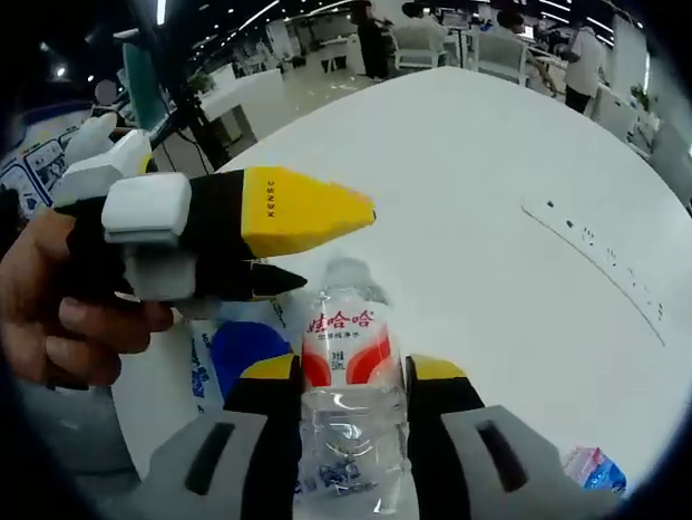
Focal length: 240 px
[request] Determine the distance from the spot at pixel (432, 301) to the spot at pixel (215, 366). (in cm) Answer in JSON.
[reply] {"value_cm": 18.7}
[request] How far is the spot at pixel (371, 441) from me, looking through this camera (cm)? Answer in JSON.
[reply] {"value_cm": 7.5}
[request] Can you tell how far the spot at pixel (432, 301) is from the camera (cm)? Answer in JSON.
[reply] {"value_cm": 16.8}
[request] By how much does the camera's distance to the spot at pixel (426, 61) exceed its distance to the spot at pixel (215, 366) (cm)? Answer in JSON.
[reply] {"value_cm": 144.4}
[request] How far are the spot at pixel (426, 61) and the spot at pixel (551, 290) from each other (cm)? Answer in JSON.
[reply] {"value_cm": 253.8}
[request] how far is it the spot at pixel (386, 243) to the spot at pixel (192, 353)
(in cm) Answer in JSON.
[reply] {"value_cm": 21.7}
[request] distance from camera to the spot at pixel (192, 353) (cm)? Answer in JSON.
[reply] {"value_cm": 18.3}
